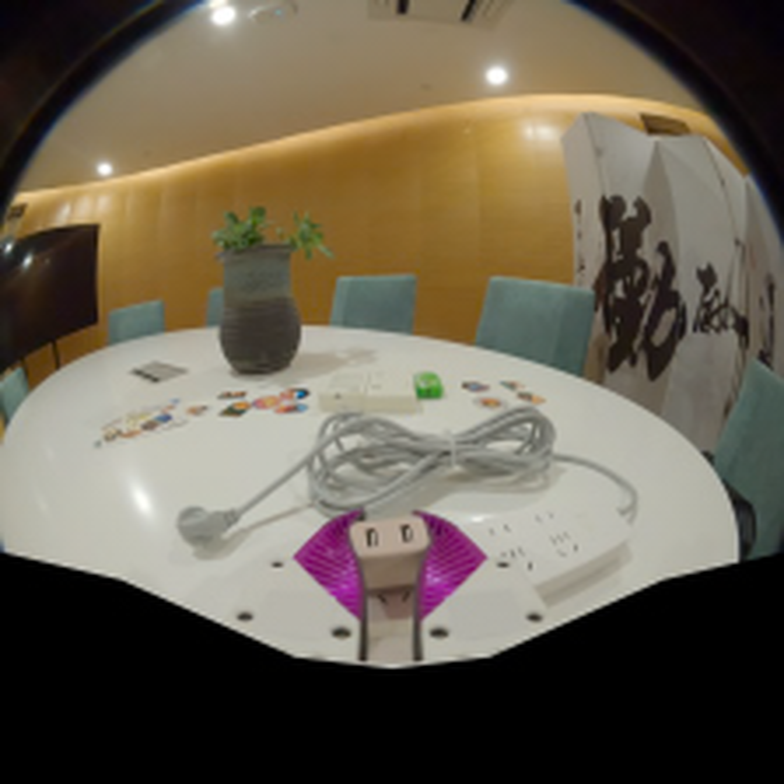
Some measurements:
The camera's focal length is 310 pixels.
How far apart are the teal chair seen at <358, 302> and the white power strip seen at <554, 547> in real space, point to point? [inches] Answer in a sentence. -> The white power strip seen at <554, 547> lies at a distance from the teal chair seen at <358, 302> of about 60.6 inches.
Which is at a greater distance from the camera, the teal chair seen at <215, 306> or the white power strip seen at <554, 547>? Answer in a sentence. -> Of the pair the teal chair seen at <215, 306> and the white power strip seen at <554, 547>, the one farther out is the teal chair.
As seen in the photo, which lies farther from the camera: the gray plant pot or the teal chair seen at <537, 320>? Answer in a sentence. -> Between the gray plant pot and the teal chair seen at <537, 320>, the greater distance from the camera belongs to the teal chair.
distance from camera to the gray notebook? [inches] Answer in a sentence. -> The estimated depth of the gray notebook from the camera is 26.7 inches.
